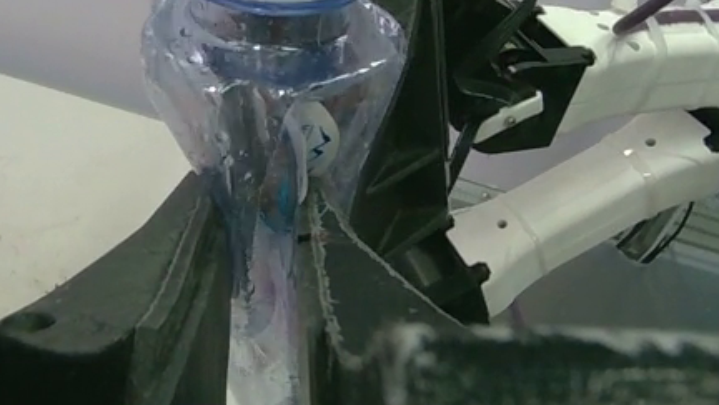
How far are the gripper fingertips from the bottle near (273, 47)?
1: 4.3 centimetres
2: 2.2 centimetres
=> 1
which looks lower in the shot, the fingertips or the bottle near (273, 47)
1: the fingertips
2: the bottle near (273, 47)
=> 1
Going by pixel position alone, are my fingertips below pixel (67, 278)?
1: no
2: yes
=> 1
